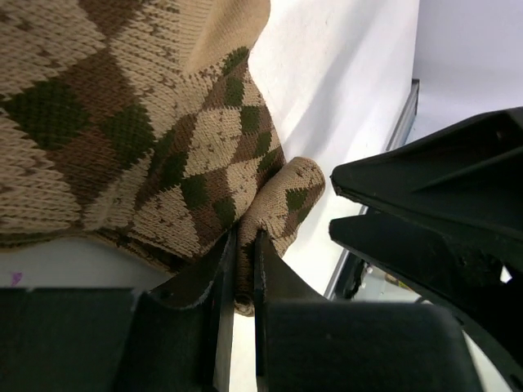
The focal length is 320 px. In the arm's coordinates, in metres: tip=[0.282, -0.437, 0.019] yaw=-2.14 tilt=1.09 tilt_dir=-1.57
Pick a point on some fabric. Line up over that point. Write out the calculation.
Fabric: pixel (140, 146)
Going straight down, the gripper lands at: (247, 236)
Gap right in the image ≈ -0.056 m
Gap up in the image ≈ 0.053 m
Image right, in the arm's axes = (cos(yaw), sin(yaw)) = (cos(-2.14), sin(-2.14)) = (-0.539, -0.842)
Image up, in the arm's axes = (-sin(yaw), cos(yaw)) = (0.842, -0.539)
Move = gap right · image right + gap up · image up = -0.056 · (-0.539, -0.842) + 0.053 · (0.842, -0.539) = (0.075, 0.019) m
Target = tip + move = (0.282, -0.437) + (0.075, 0.019) = (0.357, -0.418) m
Length of the move = √(0.075² + 0.019²) = 0.077 m
Lined up before moving (within 0.02 m)? 0.077 ≥ 0.02, so no
